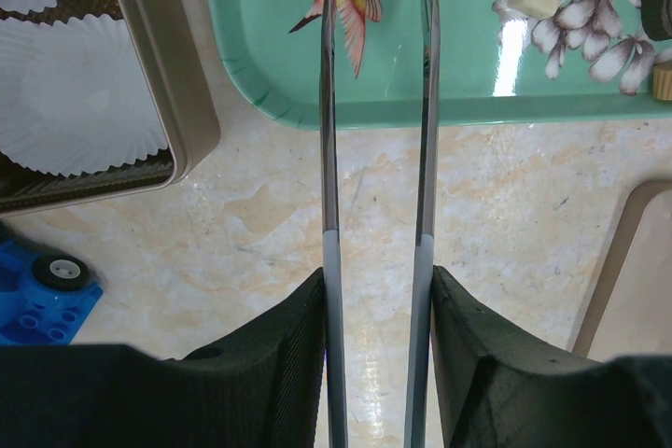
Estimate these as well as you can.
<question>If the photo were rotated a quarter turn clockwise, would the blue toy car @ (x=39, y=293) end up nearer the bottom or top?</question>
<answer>top</answer>
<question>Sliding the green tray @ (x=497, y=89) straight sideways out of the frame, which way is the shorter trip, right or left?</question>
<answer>right</answer>
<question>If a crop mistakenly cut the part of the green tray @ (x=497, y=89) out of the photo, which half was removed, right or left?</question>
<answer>right</answer>
